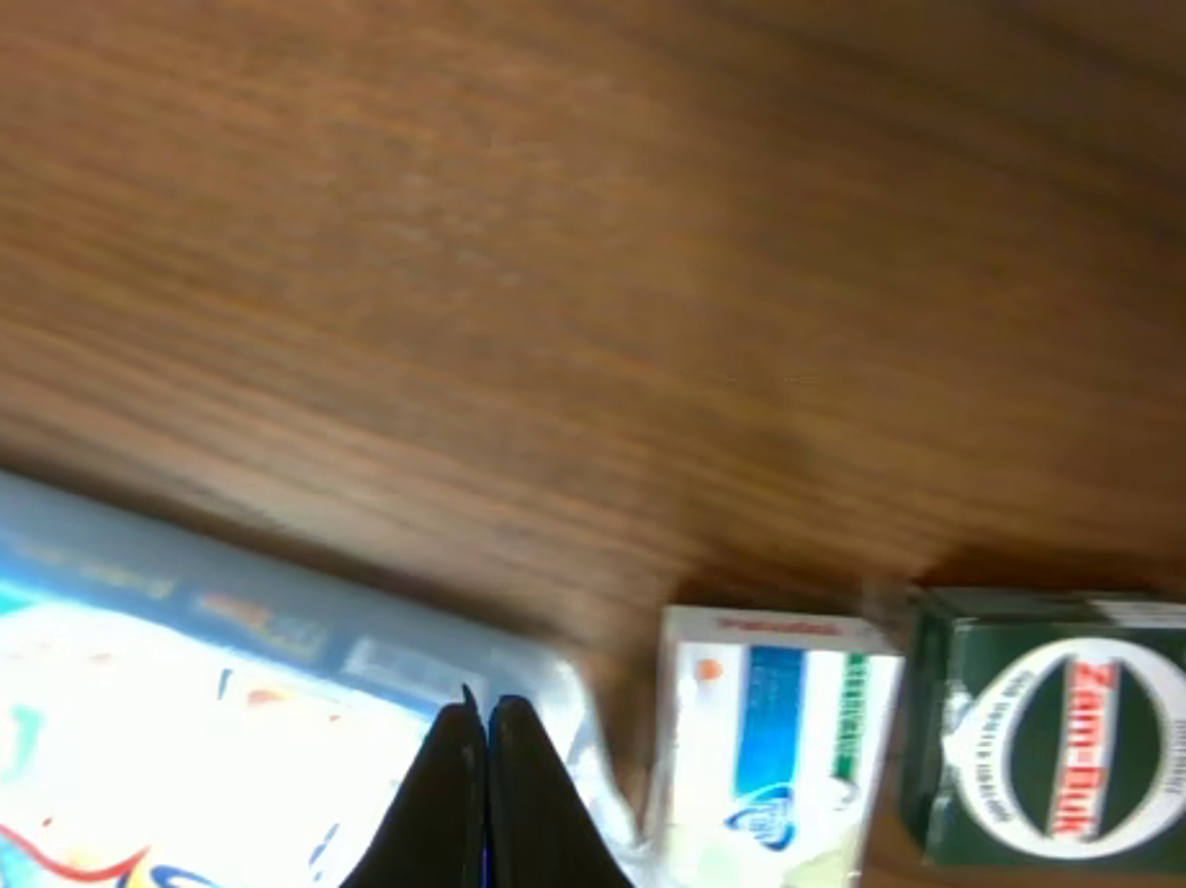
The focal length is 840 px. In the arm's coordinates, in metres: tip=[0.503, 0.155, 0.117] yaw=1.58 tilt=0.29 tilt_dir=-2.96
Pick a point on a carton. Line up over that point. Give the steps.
Carton: pixel (1066, 683)
Going straight down, the gripper lands at: (511, 525)
Gap right in the image: about 0.129 m
Gap up in the image: about -0.029 m
Image right, in the arm's axes = (cos(yaw), sin(yaw)) = (cos(1.58), sin(1.58)) = (-0.009, 1.000)
Image up, in the arm's axes = (-sin(yaw), cos(yaw)) = (-1.000, -0.009)
Move = gap right * image right + gap up * image up = 0.129 * (-0.009, 1.000) + (-0.029) * (-1.000, -0.009) = (0.028, 0.129) m
Goal = tip + move = (0.503, 0.155) + (0.028, 0.129) = (0.531, 0.284) m
Distance to move = sqrt(0.028^2 + 0.129^2) = 0.132 m
Lined up already (within 0.02 m)? 0.132 >= 0.02, so no
